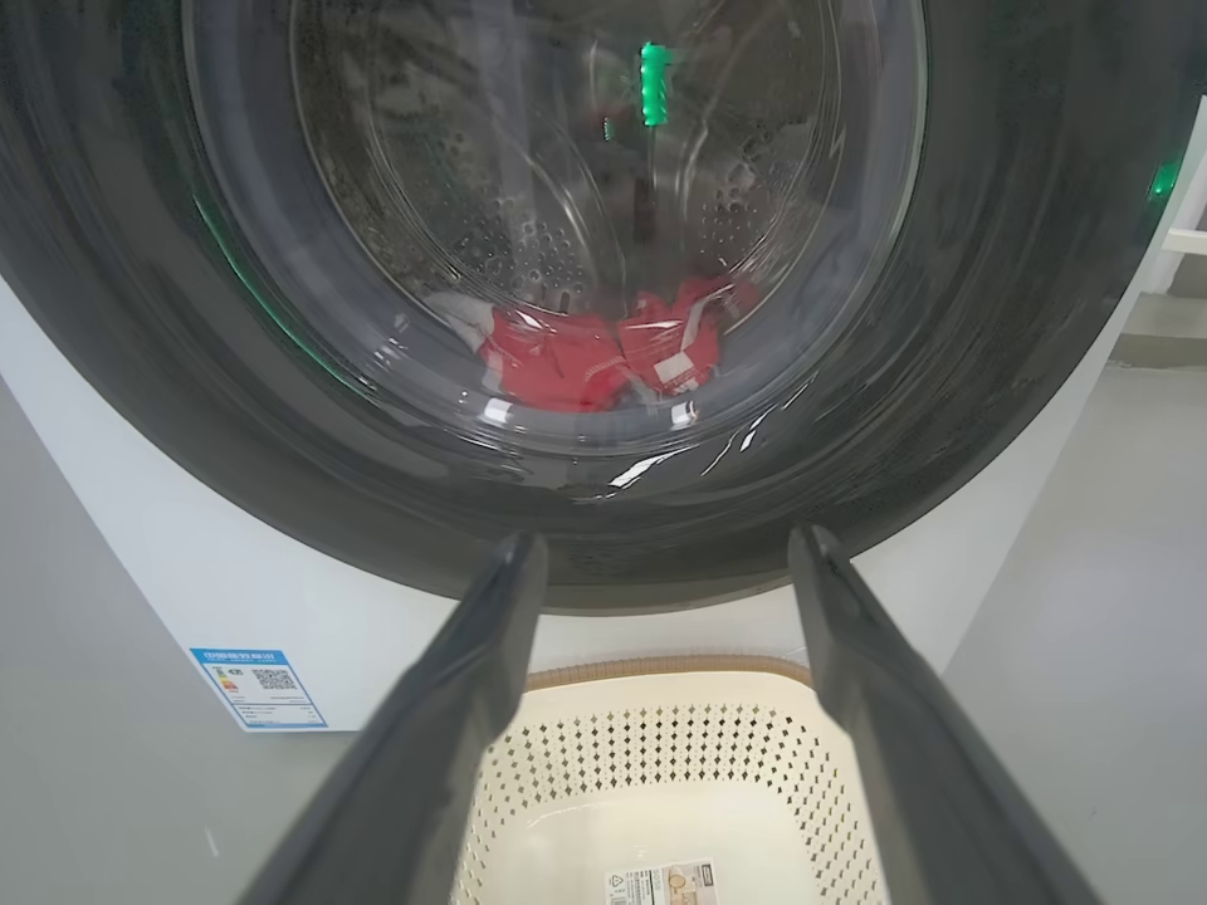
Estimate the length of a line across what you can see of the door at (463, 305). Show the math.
Physical size: about 45.0 cm
Edge pixels: (25, 305), (1117, 305)
Size in pixels = 1117 - 25 = 1092 px
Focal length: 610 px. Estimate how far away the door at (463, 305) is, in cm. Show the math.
Depth = focal length * physical size / size in pixels = 610 * 45.0 / 1092 = 25.1 cm
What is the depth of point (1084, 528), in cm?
77.4
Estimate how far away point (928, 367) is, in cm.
29.2
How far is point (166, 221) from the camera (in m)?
0.248
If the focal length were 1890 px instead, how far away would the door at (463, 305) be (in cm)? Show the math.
Depth = focal length * physical size / size in pixels = 1890 * 45.0 / 1092 = 77.9 cm
